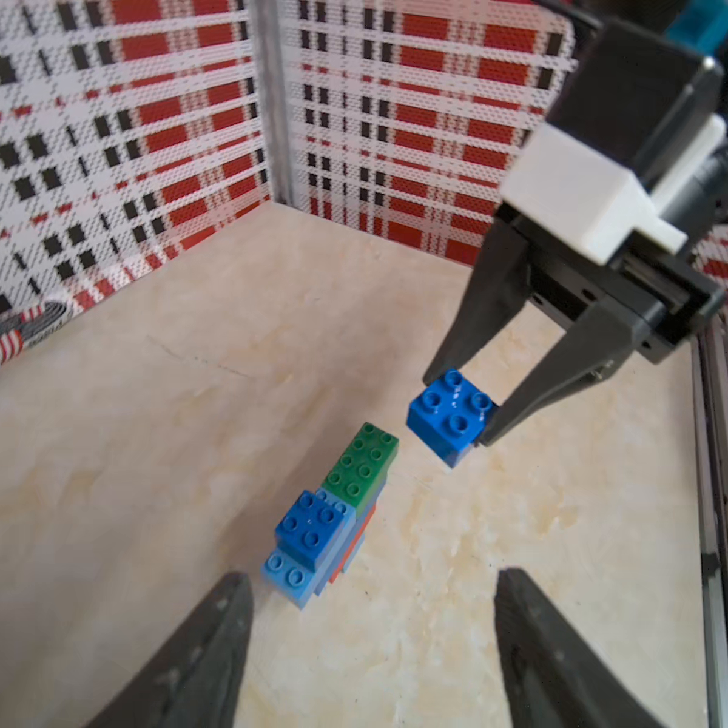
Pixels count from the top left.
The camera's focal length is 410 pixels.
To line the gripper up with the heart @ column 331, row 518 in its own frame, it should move 2.4 cm to the left and 10.9 cm down.
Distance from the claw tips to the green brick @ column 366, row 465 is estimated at 20.9 cm.
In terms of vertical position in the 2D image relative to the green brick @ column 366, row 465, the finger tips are further down.
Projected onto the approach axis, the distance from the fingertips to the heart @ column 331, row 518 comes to 12.3 cm.
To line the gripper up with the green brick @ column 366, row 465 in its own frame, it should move 0.3 cm to the left and 11.4 cm down.
